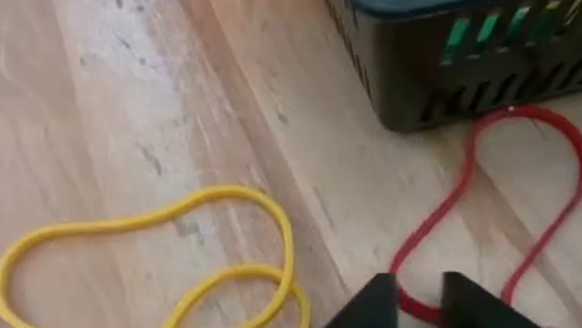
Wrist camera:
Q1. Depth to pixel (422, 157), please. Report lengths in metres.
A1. It's about 0.115m away.

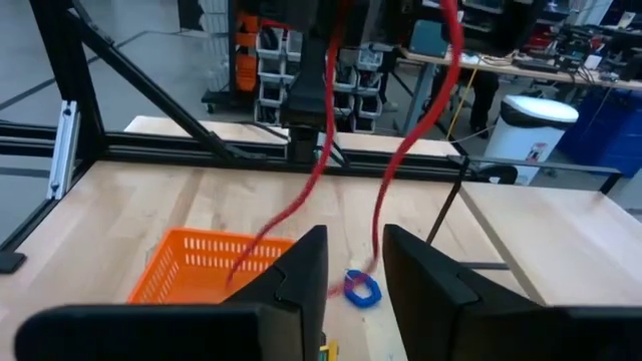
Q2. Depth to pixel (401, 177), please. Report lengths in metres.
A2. It's about 0.650m away.

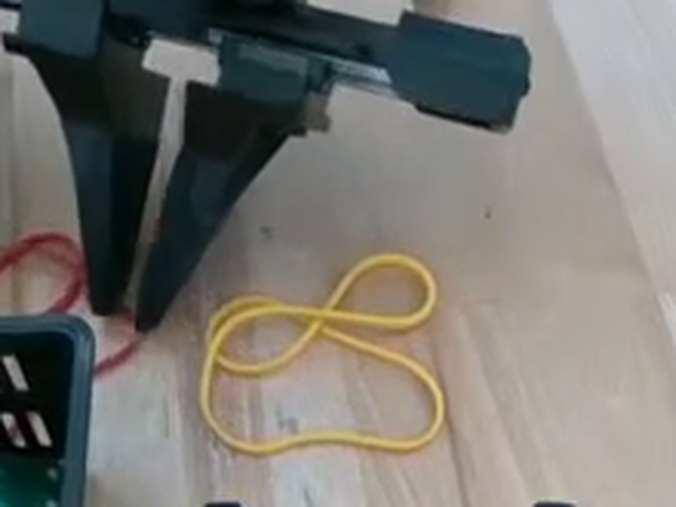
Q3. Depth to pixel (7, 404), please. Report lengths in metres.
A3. It's about 0.238m away.

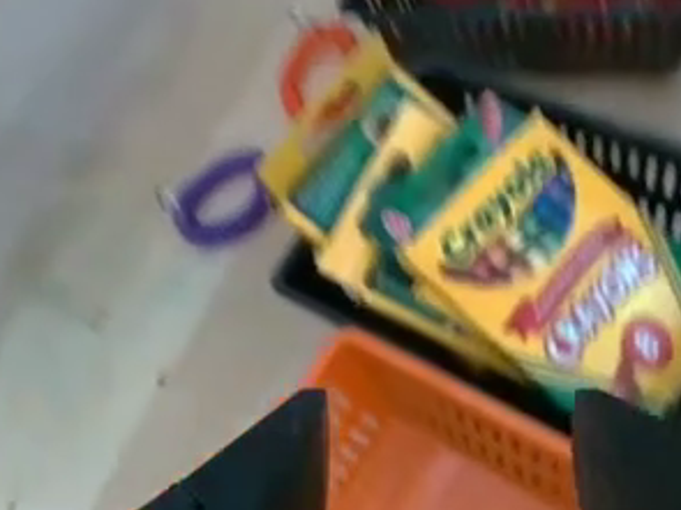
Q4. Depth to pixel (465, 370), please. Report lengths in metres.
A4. It's about 0.239m away.

